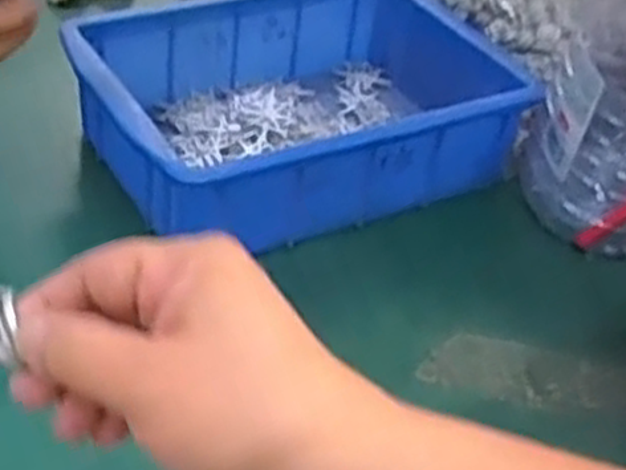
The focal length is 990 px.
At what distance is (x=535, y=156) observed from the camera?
601 mm

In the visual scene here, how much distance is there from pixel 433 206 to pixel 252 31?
0.558ft

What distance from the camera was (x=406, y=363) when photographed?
496 mm

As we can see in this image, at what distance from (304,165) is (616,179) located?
0.168 metres

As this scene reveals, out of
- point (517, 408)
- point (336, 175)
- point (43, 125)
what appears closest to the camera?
point (517, 408)

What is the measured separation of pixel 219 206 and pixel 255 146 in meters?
0.107

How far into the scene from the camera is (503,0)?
634 millimetres

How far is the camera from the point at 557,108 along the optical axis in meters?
0.565

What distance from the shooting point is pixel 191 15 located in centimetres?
62.3

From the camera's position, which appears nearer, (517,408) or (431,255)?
(517,408)

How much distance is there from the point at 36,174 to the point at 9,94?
8.5cm

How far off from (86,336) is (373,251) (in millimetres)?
299

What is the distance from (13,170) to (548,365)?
1.054ft

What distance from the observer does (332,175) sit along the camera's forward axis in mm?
537

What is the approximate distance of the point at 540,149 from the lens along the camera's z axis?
23.34 inches

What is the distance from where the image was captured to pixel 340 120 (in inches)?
25.44

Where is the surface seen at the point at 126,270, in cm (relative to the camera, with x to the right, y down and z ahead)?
(-5.6, 1.1, 29.5)

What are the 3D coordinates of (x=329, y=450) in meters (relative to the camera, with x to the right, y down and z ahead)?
(0.004, 0.058, 0.264)

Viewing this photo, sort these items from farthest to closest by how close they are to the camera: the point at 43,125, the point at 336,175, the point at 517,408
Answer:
the point at 43,125, the point at 336,175, the point at 517,408

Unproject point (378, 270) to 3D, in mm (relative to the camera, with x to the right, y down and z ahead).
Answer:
(36, 20, 550)

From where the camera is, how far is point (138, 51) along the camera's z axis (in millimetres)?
613

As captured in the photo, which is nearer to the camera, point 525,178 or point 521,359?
point 521,359
